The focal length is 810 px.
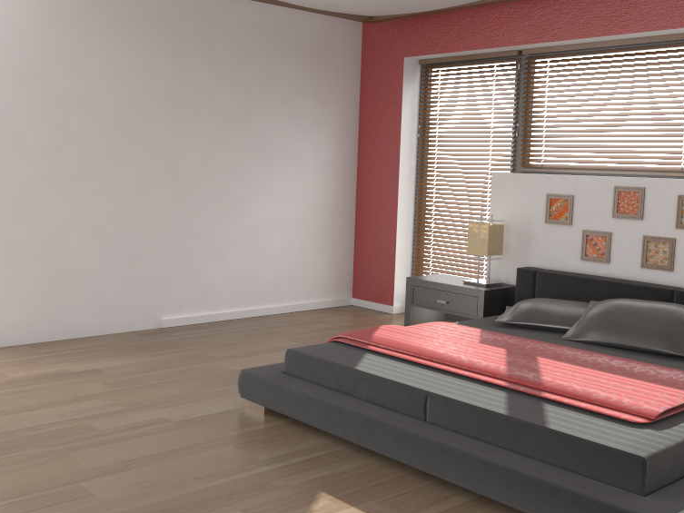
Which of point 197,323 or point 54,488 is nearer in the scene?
point 54,488

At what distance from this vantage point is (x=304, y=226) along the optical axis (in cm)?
663

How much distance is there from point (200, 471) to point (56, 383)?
1493mm

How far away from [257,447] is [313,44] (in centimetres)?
396

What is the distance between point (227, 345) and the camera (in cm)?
534

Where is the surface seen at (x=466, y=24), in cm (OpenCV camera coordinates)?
(93, -174, 603)

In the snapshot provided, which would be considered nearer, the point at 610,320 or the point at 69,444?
the point at 69,444

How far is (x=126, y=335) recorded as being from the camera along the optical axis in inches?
217

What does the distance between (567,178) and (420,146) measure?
158 cm

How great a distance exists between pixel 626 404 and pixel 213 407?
1.94 metres

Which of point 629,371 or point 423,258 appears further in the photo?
point 423,258

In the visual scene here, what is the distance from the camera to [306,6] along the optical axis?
19.2 ft

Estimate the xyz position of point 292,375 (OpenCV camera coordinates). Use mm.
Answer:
(-240, 579, 3929)

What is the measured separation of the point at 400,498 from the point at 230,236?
3.49 m

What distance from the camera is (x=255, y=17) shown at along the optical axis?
608cm

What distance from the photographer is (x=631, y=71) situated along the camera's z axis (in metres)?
5.29

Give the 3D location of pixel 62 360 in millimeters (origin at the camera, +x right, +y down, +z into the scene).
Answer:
(-1665, 621, 4757)

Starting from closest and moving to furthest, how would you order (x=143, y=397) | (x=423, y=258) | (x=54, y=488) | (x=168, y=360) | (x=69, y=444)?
1. (x=54, y=488)
2. (x=69, y=444)
3. (x=143, y=397)
4. (x=168, y=360)
5. (x=423, y=258)

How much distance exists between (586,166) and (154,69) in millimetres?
3058

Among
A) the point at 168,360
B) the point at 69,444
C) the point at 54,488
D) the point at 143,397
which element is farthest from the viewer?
the point at 168,360

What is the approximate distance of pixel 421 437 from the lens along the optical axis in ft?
10.3

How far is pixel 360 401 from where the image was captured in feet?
11.6

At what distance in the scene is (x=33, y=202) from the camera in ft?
16.6
